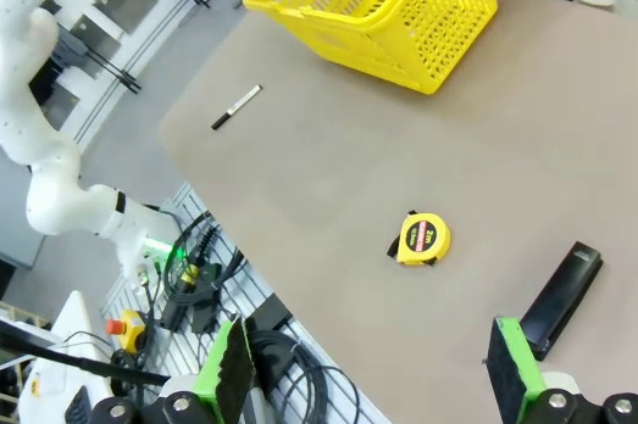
Width across the tape measure, please. Use cm. A rough figure will do.
=> 6
Which is closest to the camera between the stapler and the tape measure?
=> stapler
Taking depth into account, what's the distance between the tape measure near (421,238) and the stapler near (562,299)? Use cm. A rough figure will do.
=> 18
